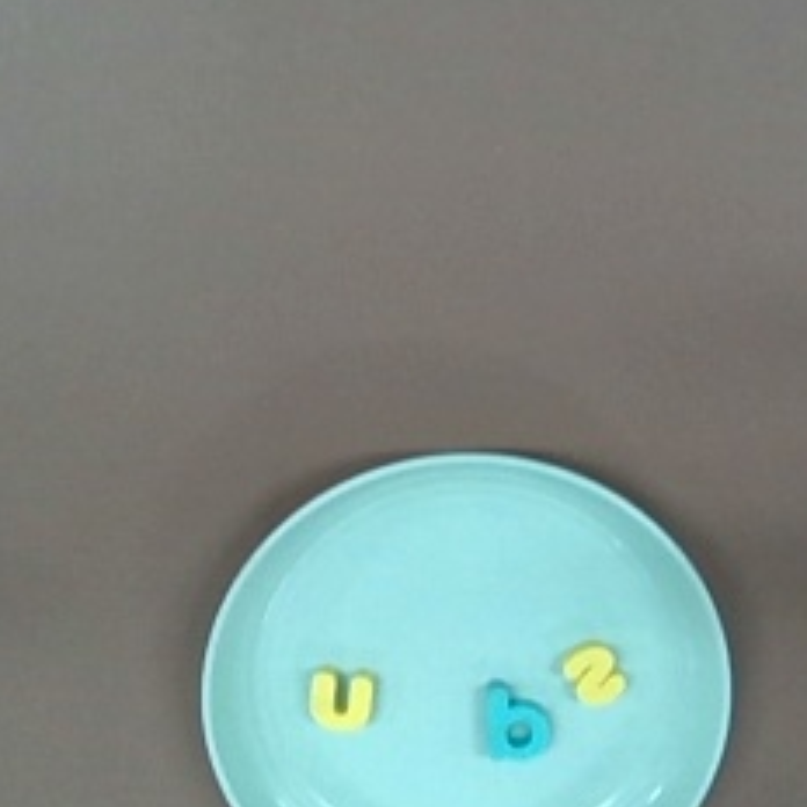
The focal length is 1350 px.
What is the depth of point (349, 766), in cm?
53.1
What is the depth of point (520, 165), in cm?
47.0
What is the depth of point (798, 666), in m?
0.531
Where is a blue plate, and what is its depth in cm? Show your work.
Pixel: (467, 686)
Endpoints: (203, 693), (728, 693)
Size in pixels = 728 - 203 = 525 px
Actual size ≈ 19.7 cm
Depth = focal length · actual size / size in pixels = 1350 · 19.7 / 525 = 50.7 cm
